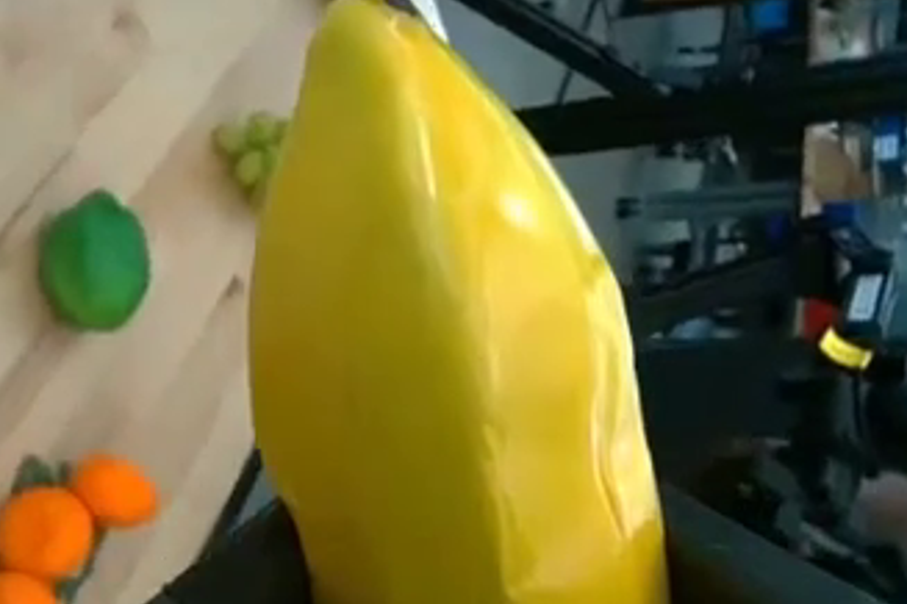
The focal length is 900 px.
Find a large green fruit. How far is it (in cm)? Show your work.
Position in the image: (95, 242)
Endpoints: (94, 192), (94, 328)
Span in the image = 328 - 192 = 136 px
Real span ≈ 6.7 cm
Depth = focal length × real span / span in the image = 900 × 6.7 / 136 = 44.3 cm
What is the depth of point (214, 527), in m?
0.575
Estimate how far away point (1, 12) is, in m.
0.428
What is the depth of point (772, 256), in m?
0.821
